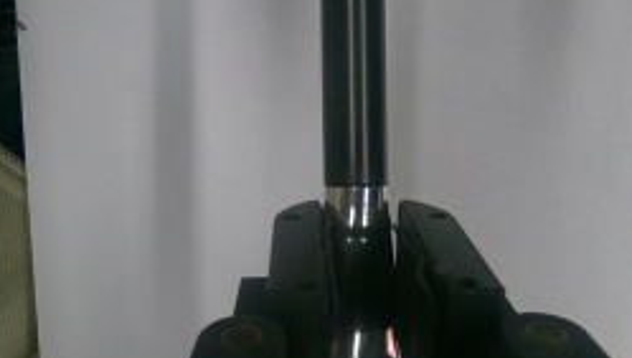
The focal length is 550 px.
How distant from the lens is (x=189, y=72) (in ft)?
0.64

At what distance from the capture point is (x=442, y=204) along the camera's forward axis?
0.686ft

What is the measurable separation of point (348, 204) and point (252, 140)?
0.389ft

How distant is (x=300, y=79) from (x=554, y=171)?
0.335 feet

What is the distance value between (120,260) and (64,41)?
0.260ft

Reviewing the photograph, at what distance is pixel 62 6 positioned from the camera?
0.19 metres

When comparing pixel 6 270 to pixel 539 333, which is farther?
pixel 6 270

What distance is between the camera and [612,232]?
8.50 inches

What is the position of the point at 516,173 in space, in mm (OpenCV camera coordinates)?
(76, -2, 209)

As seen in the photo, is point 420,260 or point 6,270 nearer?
point 420,260

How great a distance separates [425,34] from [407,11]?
0.40 inches

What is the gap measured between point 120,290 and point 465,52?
6.08 inches

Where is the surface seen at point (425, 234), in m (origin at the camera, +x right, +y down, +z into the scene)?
(0.017, 0.009, 0.085)

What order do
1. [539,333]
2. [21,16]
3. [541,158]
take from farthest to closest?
1. [541,158]
2. [21,16]
3. [539,333]

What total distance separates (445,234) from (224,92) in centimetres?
12.9

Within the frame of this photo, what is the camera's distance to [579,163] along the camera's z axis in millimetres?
211

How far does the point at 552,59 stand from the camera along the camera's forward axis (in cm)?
20.5

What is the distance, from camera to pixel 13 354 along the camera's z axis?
26.0 centimetres

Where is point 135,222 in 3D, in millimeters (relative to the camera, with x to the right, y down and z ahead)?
(-66, 16, 201)

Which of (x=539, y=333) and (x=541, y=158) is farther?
(x=541, y=158)

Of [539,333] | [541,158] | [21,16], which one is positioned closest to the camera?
[539,333]

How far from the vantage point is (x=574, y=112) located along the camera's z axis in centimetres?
20.8

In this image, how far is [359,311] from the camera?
3.41 inches
